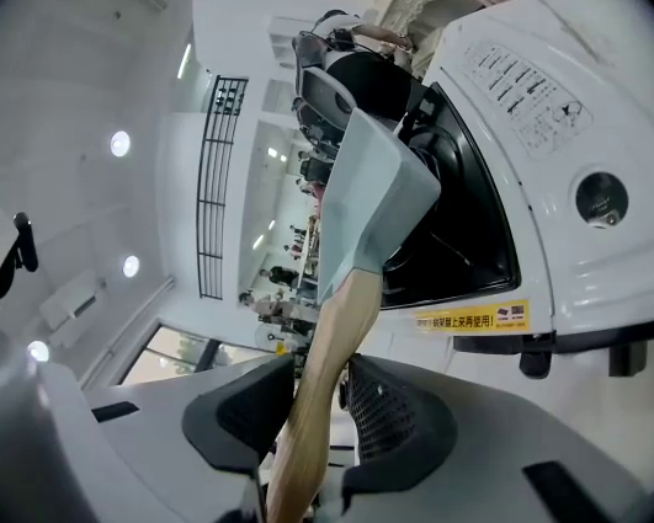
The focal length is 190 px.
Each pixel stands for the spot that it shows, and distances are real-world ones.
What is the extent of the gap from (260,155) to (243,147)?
1.652 feet

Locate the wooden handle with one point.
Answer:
(344, 308)

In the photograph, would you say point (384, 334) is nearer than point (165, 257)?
Yes

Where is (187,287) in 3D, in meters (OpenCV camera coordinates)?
(-4.096, 0.749, 4.641)

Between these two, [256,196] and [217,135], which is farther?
[256,196]

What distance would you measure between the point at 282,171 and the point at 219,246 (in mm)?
2673

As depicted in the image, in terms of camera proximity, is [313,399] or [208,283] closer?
[313,399]

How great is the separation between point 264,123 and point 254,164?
36.40 inches

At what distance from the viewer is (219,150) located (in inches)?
131.85

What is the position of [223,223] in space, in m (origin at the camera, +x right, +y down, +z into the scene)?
(-2.473, -0.931, 4.049)

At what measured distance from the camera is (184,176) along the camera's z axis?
11.220 feet

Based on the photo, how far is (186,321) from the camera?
13.047 feet

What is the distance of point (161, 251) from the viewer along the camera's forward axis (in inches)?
161.26

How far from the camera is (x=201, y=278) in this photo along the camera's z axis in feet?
15.074

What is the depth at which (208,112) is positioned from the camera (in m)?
2.932

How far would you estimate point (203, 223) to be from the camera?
13.034 ft

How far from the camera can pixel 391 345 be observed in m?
0.263

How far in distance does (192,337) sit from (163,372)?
1138 mm
